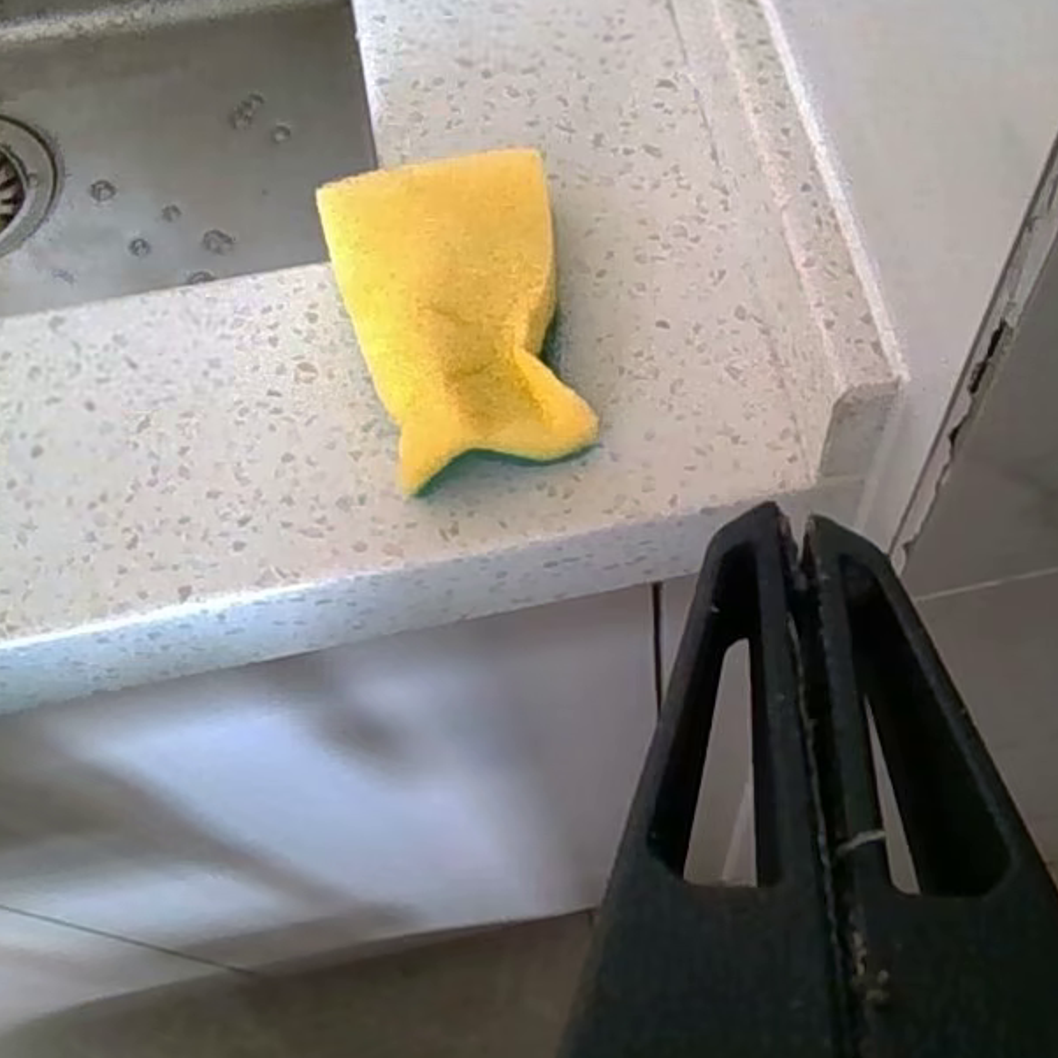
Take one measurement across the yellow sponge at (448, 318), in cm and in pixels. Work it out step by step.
True size ~ 4.8 cm
Edges: (359, 340), (552, 293)
Size in the image = sqrt((552 - 359)**2 + (340 - 293)**2) = 199 px
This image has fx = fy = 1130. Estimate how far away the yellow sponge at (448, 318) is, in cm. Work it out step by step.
Depth = focal length * true size / size in the image = 1130 * 4.8 / 199 = 27.3 cm
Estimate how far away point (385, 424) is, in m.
0.28
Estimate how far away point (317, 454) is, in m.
0.27
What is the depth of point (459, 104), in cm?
32.4
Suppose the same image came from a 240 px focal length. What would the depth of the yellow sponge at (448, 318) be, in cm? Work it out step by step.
Depth = focal length * true size / size in the image = 240 * 4.8 / 199 = 5.8 cm
